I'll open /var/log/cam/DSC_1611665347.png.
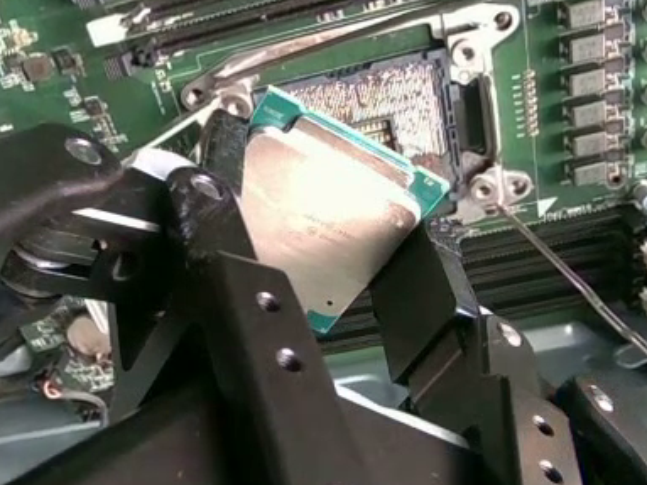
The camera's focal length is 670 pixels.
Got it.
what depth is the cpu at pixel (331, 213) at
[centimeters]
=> 14.5 centimetres.
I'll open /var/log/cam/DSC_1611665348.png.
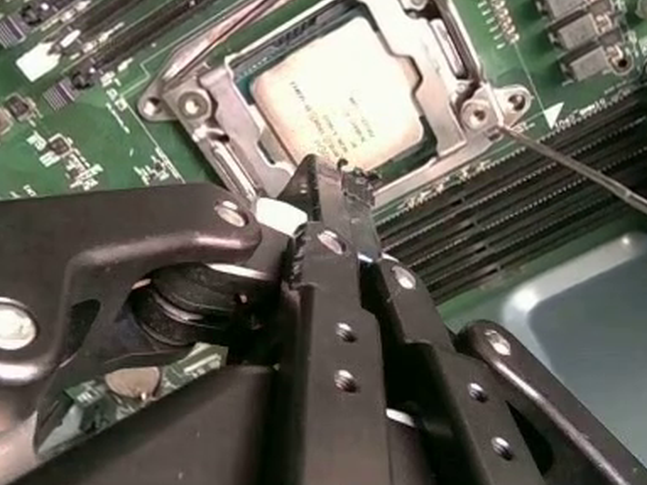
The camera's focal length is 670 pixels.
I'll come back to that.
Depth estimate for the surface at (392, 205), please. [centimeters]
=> 22.1 centimetres.
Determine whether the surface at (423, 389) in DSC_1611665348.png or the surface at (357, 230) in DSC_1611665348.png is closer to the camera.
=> The surface at (423, 389) in DSC_1611665348.png.
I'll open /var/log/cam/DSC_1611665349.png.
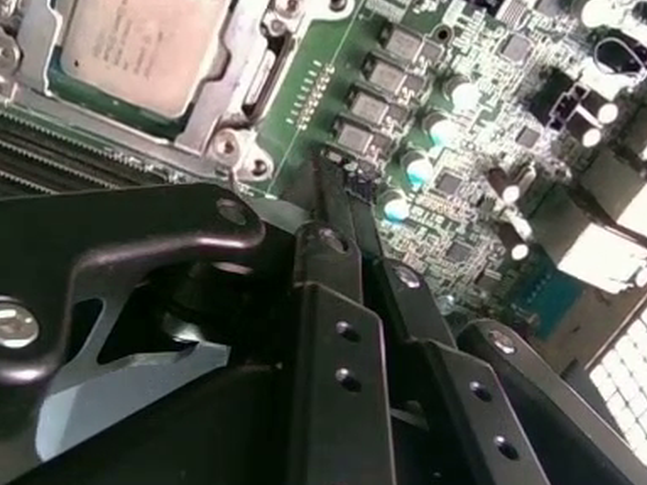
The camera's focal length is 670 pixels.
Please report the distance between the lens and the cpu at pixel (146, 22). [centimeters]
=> 18.1 centimetres.
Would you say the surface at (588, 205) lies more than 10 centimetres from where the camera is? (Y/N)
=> Y.
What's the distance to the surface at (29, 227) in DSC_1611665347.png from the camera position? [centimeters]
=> 9.0 centimetres.
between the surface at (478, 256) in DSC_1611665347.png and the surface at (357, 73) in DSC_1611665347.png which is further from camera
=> The surface at (478, 256) in DSC_1611665347.png.
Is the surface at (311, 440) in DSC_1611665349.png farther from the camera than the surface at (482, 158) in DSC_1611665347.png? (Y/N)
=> N.
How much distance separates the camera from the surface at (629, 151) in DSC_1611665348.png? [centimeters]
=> 21.4 centimetres.
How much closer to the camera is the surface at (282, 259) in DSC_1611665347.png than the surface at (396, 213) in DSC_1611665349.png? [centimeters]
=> 6.8 centimetres.
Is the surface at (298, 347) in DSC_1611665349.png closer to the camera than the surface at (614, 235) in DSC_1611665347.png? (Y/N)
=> Y.
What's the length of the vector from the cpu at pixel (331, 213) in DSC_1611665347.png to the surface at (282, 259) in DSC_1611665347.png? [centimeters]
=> 1.5 centimetres.
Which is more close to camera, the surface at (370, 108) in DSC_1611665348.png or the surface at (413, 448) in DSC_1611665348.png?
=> The surface at (413, 448) in DSC_1611665348.png.
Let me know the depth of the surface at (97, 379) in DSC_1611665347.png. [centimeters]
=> 26.6 centimetres.
